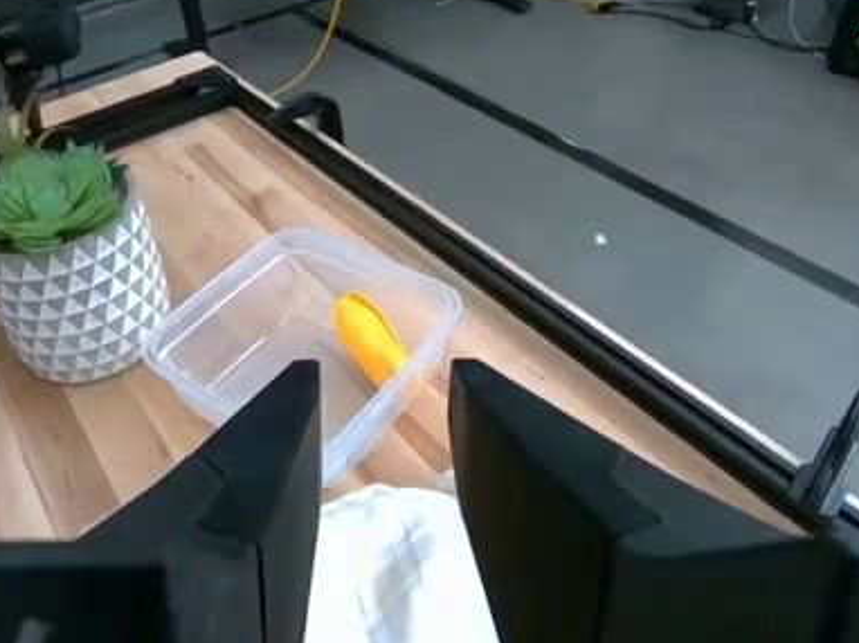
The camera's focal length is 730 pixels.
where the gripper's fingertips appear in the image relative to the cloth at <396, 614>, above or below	Above.
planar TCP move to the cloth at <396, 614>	3 cm right, then 24 cm down.
